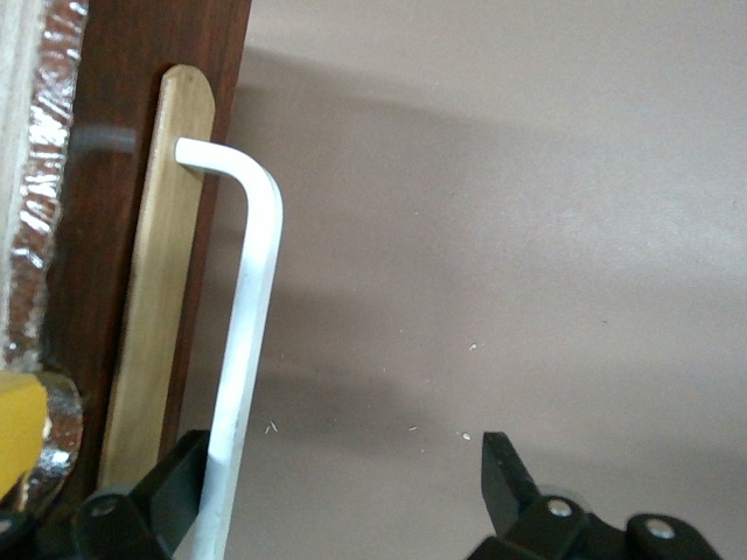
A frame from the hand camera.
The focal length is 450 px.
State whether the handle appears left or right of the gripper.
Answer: left
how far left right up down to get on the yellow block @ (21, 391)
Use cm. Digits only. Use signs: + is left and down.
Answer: [+7.5, -4.2]
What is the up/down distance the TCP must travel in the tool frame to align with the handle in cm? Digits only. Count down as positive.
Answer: -10.4
